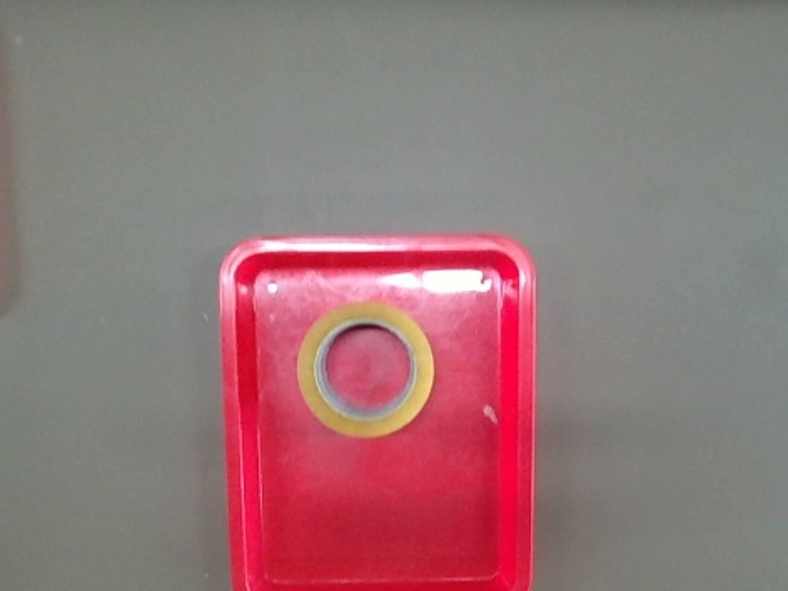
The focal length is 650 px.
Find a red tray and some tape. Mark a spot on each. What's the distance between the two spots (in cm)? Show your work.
Red tray: pixel (379, 361), depth ≈ 57.5 cm
Tape: pixel (359, 423), depth ≈ 53.6 cm
Difference in the image plane ≈ 5.5 cm
Depth difference = 57.5 - 53.6 = 3.9 cm
Straight-line distance = √(difference in the image plane² + depth difference²) = √(5.5² + 3.9²) = 6.7 cm
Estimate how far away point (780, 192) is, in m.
0.563
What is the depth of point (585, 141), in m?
0.558
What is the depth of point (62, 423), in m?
0.579
